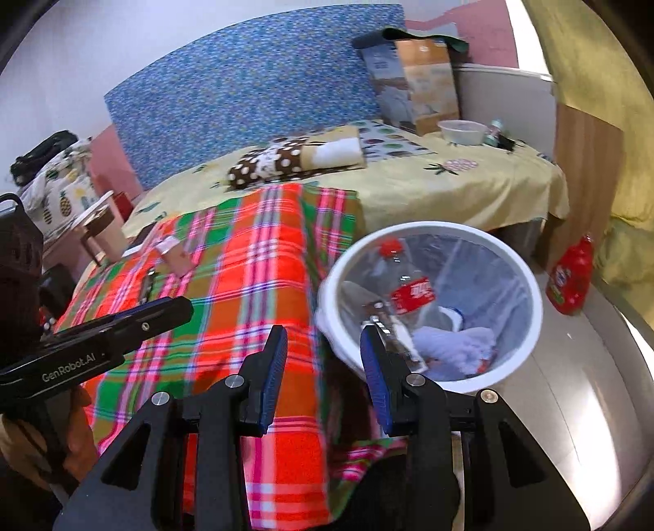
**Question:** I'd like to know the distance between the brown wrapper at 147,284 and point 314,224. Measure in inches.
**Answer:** 13.6 in

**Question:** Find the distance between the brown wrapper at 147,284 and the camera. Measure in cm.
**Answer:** 34.8 cm

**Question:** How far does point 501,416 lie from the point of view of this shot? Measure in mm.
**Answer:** 53 mm

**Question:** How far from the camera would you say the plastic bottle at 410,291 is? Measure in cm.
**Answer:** 28.0 cm

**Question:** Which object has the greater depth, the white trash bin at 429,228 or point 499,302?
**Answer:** The white trash bin at 429,228

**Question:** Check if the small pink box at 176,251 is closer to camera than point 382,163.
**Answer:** Yep

